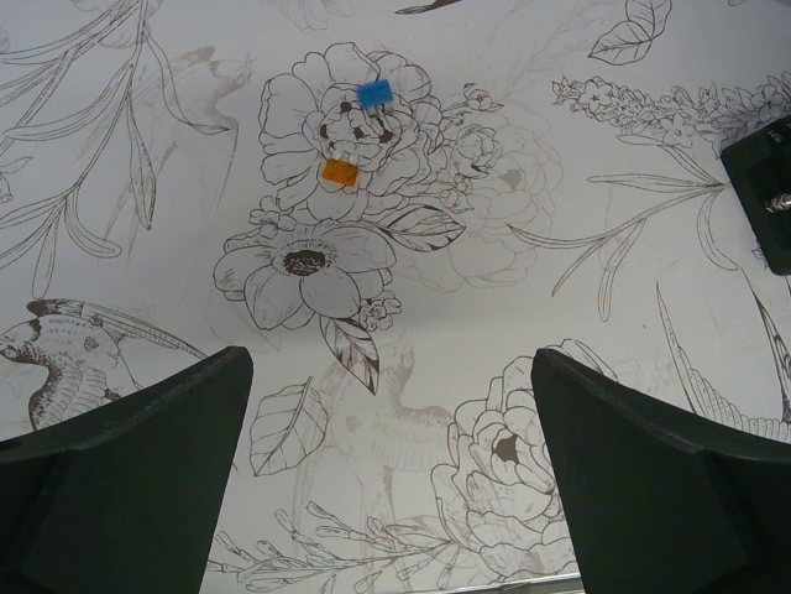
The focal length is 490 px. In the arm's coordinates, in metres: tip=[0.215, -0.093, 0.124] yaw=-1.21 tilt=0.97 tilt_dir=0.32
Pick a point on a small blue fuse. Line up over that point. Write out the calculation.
Small blue fuse: at (375, 95)
Going straight down, the gripper lands at: (372, 350)
Error right in the image ≈ 0.000 m
Error up in the image ≈ 0.145 m
Image right, in the arm's axes = (cos(yaw), sin(yaw)) = (cos(-1.21), sin(-1.21)) = (0.353, -0.936)
Image up, in the arm's axes = (-sin(yaw), cos(yaw)) = (0.936, 0.353)
Move = error right × image right + error up × image up = 0.000 × (0.353, -0.936) + 0.145 × (0.936, 0.353) = (0.136, 0.051) m
Target = tip + move = (0.215, -0.093) + (0.136, 0.051) = (0.351, -0.042) m
Distance to move = √(0.136² + 0.051²) = 0.145 m
Already lined up (within 0.02 m)? 0.145 ≥ 0.02, so no
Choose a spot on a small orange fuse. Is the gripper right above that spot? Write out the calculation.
Small orange fuse: at (339, 172)
Going straight down, the gripper lands at: (372, 350)
Error right in the image ≈ -0.020 m
Error up in the image ≈ 0.100 m
Image right, in the arm's axes = (cos(yaw), sin(yaw)) = (cos(-1.21), sin(-1.21)) = (0.353, -0.936)
Image up, in the arm's axes = (-sin(yaw), cos(yaw)) = (0.936, 0.353)
Move = error right × image right + error up × image up = -0.020 × (0.353, -0.936) + 0.100 × (0.936, 0.353) = (0.087, 0.054) m
Target = tip + move = (0.215, -0.093) + (0.087, 0.054) = (0.302, -0.039) m
Distance to move = √(0.087² + 0.054²) = 0.102 m
Lined up (within 0.02 m)? 0.102 ≥ 0.02, so no
